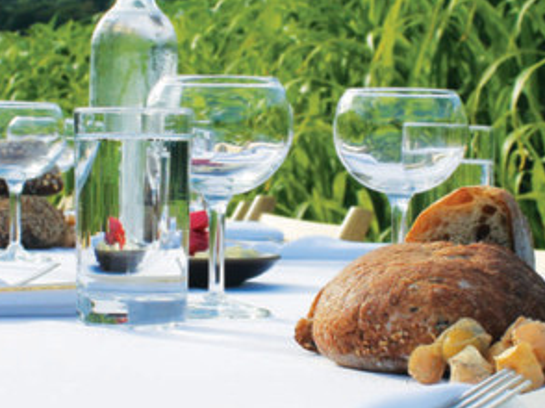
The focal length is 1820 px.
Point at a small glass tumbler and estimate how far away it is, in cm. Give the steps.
Location: (132, 214)
Edge pixels: (132, 108), (132, 325)
Size in the image = 325 - 108 = 217 px
Real size: about 13.0 cm
Depth = focal length * real size / size in the image = 1820 * 13.0 / 217 = 109.0 cm
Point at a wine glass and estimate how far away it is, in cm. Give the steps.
Location: (228, 156)
Edge pixels: (223, 316), (230, 76)
Size in the image = sqrt((230 - 223)^2 + (316 - 76)^2) = 240 px
Real size: about 15.6 cm
Depth = focal length * real size / size in the image = 1820 * 15.6 / 240 = 118.3 cm
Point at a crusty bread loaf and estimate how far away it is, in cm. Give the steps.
Location: (421, 301)
Edge pixels: (297, 325), (542, 279)
Size in the image = sqrt((542 - 297)^2 + (325 - 279)^2) = 249 px
Real size: about 12.3 cm
Depth = focal length * real size / size in the image = 1820 * 12.3 / 249 = 89.9 cm
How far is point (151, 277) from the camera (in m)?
1.087
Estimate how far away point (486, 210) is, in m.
1.076
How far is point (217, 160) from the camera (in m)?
1.178
